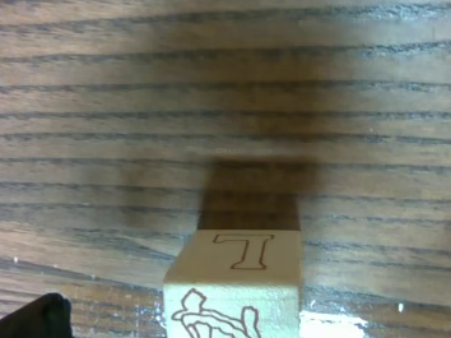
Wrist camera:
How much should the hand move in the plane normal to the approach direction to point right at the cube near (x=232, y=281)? left 0.4 inches, up 0.7 inches
